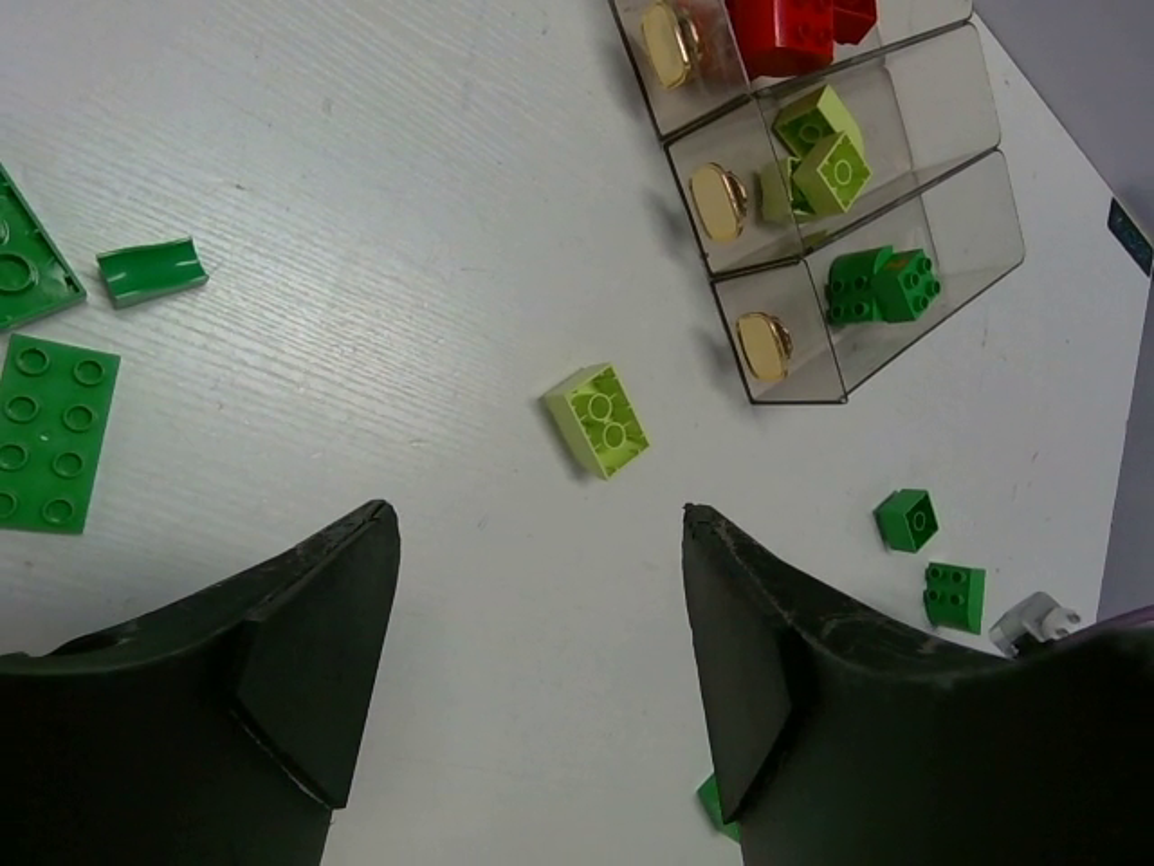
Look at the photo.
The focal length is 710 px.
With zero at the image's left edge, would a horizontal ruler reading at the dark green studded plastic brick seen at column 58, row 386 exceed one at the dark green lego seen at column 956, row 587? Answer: No
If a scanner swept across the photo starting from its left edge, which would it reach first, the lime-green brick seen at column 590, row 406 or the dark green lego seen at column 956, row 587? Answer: The lime-green brick
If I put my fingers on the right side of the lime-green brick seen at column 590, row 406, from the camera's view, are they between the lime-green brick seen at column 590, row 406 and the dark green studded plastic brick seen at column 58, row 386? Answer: No
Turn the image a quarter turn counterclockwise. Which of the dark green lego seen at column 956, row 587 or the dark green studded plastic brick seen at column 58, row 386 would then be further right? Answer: The dark green lego
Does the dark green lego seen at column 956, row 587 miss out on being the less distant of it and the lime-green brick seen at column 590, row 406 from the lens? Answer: Yes
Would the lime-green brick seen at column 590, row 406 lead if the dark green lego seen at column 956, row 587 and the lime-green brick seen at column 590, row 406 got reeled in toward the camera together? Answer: Yes
